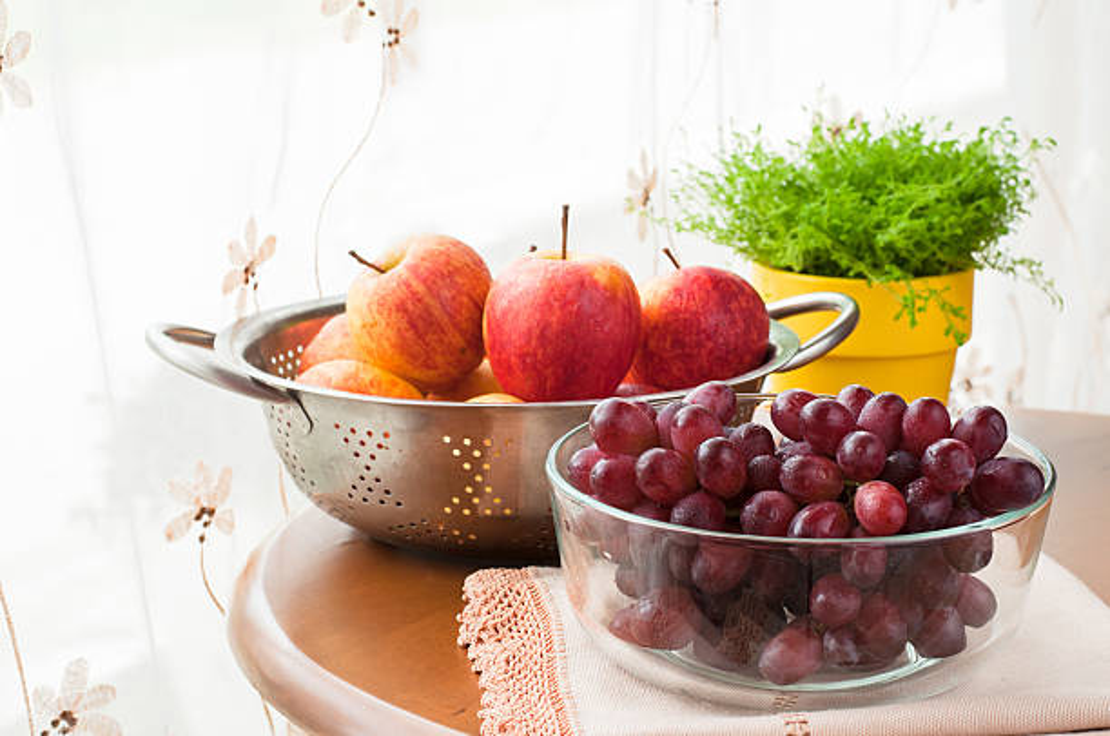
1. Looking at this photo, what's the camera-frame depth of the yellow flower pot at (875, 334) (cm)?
The camera is 107.0cm from the yellow flower pot at (875, 334).
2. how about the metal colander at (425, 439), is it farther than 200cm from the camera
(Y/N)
N.
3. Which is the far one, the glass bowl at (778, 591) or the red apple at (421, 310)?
It would be the red apple.
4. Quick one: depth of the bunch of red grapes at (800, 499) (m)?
That's 0.711m.
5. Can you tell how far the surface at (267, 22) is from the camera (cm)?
That's 115.0cm.
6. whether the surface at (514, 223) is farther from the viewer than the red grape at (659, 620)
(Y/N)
Y.
